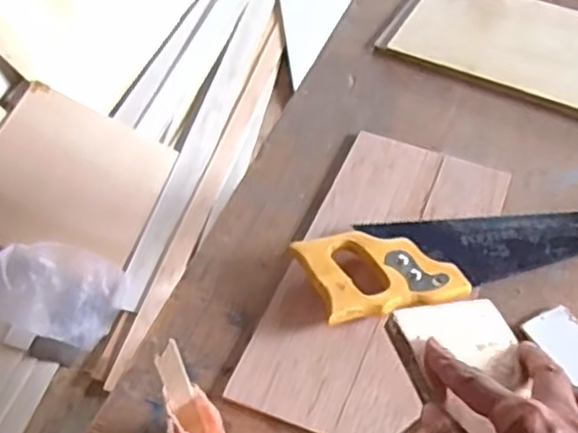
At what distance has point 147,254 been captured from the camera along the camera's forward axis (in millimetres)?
1699

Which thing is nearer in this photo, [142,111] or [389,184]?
[389,184]

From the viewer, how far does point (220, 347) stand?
0.63 metres

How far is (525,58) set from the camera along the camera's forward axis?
0.88 m

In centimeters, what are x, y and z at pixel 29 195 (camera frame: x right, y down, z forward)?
(-59.4, -4.9, 161.7)

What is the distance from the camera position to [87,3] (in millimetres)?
1946

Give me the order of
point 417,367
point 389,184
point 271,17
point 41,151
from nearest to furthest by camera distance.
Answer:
1. point 417,367
2. point 389,184
3. point 41,151
4. point 271,17

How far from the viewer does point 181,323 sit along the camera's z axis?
2.095 ft

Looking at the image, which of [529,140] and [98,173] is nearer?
[529,140]

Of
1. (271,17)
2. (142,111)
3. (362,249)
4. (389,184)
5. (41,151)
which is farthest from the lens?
(271,17)

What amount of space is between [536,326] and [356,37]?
0.47 meters

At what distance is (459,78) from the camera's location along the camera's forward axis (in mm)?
871

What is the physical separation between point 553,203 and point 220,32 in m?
1.66

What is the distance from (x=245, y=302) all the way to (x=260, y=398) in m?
0.10

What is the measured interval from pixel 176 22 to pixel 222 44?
0.16m

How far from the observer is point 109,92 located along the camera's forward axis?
77.75 inches

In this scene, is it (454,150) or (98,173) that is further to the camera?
(98,173)

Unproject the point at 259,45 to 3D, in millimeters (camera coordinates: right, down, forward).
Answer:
(-94, -549, 2212)

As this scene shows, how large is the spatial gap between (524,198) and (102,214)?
1.17 m

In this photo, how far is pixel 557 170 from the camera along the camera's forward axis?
0.77m

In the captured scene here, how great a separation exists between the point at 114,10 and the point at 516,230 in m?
1.63

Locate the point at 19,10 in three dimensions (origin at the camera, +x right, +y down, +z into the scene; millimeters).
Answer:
(-675, -520, 1773)

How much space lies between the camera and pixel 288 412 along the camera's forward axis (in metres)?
0.58
